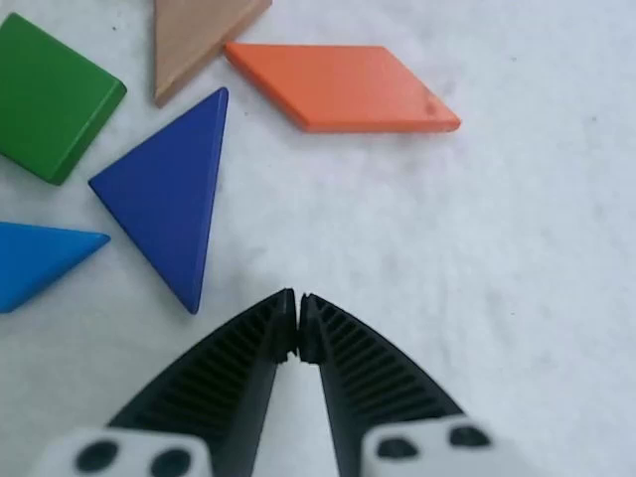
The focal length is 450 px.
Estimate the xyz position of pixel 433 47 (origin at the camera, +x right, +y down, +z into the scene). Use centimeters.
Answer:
(3.7, -5.7, 14.0)

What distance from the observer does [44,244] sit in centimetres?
12.0

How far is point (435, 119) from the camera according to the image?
136mm

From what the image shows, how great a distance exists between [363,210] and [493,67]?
0.061 m

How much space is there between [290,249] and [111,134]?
0.062 metres

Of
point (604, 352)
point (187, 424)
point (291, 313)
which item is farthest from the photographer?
point (604, 352)

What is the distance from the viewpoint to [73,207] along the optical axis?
0.426ft

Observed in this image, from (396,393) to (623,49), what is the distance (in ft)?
0.448

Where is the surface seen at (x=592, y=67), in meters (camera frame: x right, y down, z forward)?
(0.089, -0.052, 0.143)

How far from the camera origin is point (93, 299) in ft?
0.422

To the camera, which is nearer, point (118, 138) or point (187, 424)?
point (187, 424)

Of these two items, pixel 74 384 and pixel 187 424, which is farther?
pixel 74 384

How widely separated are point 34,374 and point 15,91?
78 mm

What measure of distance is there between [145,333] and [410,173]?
0.091 m

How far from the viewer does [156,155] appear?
129 mm

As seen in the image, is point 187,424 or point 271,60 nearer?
point 187,424

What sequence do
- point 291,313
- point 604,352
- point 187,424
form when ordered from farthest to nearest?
point 604,352, point 291,313, point 187,424

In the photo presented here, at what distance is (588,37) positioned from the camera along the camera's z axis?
0.144 meters

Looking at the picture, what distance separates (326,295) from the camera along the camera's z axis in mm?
135

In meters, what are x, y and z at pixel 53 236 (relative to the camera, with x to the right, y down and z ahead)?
(-0.069, 0.001, 0.120)

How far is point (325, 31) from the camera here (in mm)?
138

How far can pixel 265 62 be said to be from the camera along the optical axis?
0.440ft

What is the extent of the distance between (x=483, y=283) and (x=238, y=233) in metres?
0.075
